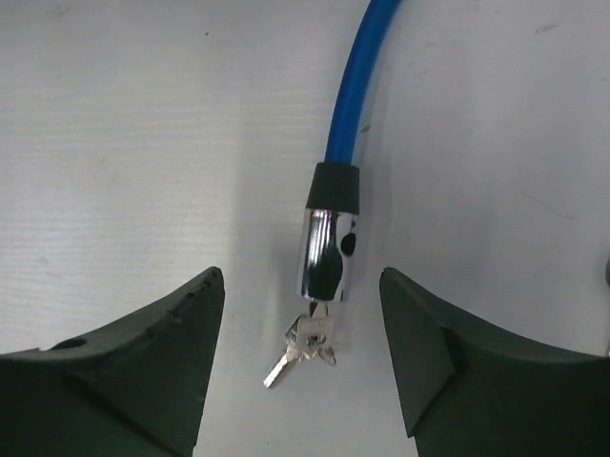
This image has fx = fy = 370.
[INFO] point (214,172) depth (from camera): 18.4cm.
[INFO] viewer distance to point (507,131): 16.9cm.
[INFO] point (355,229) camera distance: 16.1cm.
